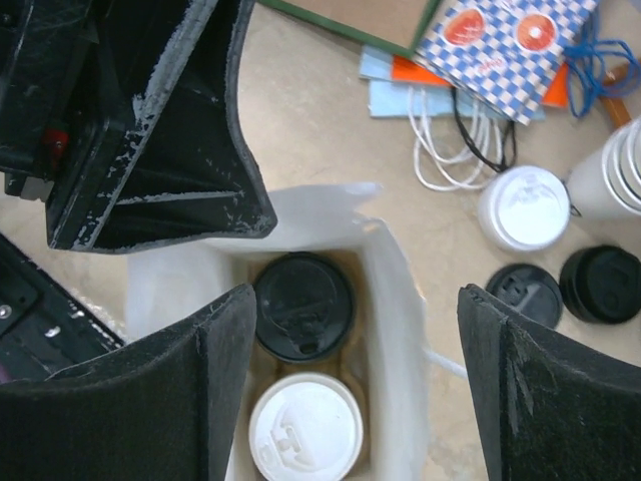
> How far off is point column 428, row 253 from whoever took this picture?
The camera depth at point column 428, row 253 is 47.8 centimeters.
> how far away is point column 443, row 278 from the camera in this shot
The z-distance from the camera to point column 443, row 278 is 47.4 centimeters.
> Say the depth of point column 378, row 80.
By my estimate, point column 378, row 80 is 49.6 centimeters from the camera.
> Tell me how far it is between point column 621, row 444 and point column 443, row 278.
Point column 621, row 444 and point column 443, row 278 are 43.2 centimeters apart.
